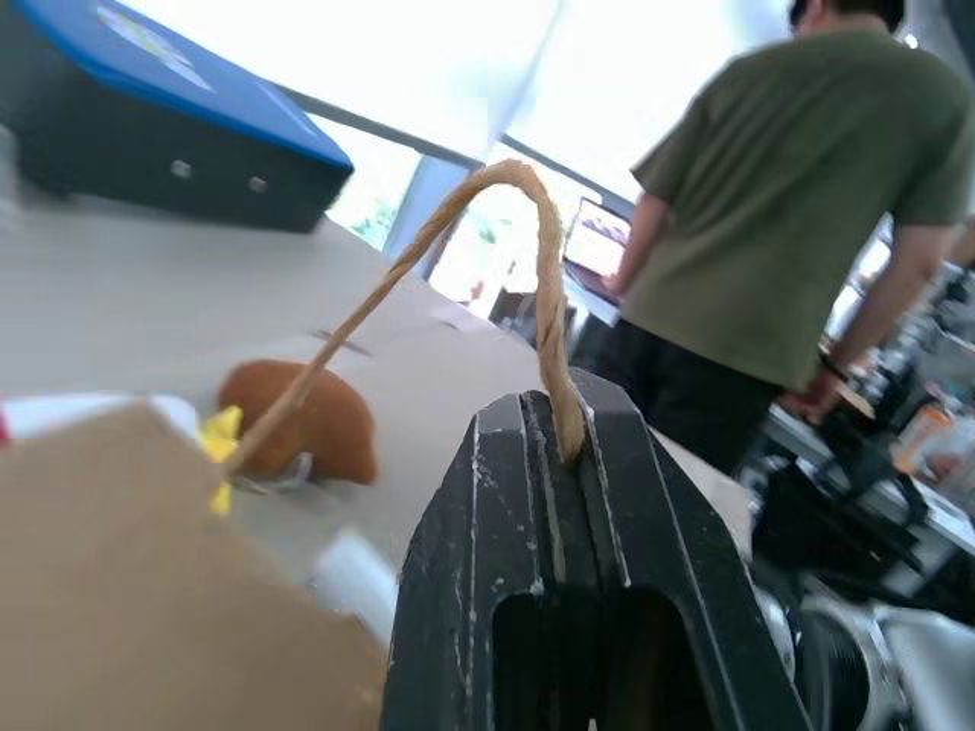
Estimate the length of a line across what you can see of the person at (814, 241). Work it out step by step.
True size ≈ 53.7 cm
Edges: (671, 130), (903, 311)
Size in the image = sqrt((903 - 671)^2 + (311 - 130)^2) = 294 px
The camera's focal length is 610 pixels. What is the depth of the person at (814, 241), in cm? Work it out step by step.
Distance from the camera = focal length * true size / size in the image = 610 * 53.7 / 294 = 111.4 cm
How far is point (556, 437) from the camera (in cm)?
7.2
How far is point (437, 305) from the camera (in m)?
0.770
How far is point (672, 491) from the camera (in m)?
0.066
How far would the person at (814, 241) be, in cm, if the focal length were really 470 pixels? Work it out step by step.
Distance from the camera = focal length * true size / size in the image = 470 * 53.7 / 294 = 85.8 cm
